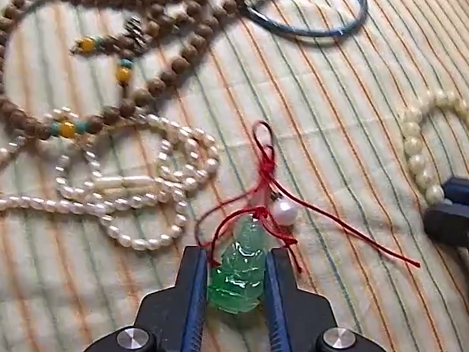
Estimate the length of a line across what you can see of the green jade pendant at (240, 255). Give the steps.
Physical size ≈ 3.1 cm
Edges: (231, 313), (247, 216)
Size in pixels = √((247 - 231)² + (313 - 216)²) = 98 px
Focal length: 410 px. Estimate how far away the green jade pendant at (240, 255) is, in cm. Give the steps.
Distance = focal length × physical size / size in pixels = 410 × 3.1 / 98 = 13.0 cm
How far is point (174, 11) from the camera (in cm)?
16.3
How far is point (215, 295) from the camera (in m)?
0.120
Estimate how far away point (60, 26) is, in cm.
15.3
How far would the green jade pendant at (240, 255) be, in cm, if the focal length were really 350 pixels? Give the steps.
Distance = focal length × physical size / size in pixels = 350 × 3.1 / 98 = 11.1 cm
